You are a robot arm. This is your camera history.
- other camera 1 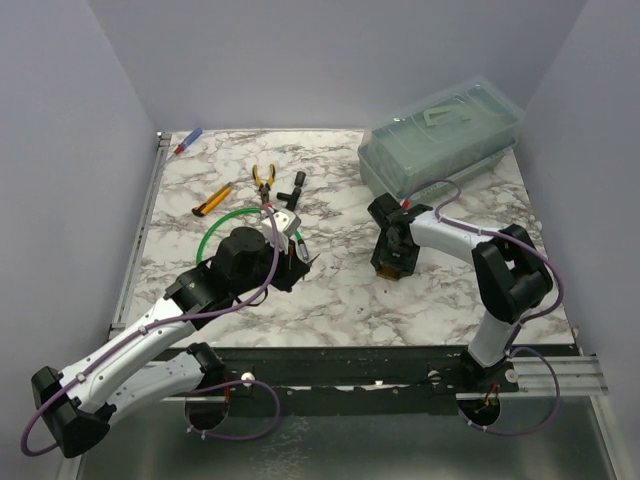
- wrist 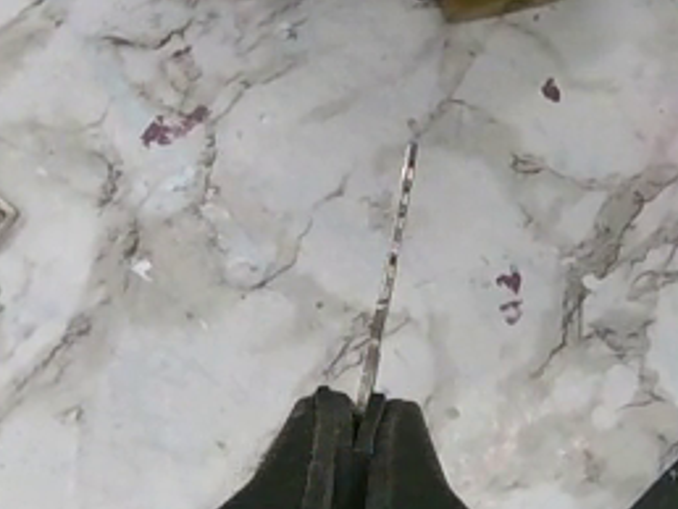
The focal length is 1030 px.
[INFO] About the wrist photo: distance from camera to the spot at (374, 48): 38.3 cm
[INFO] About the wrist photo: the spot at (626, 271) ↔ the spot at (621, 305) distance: 1.4 cm
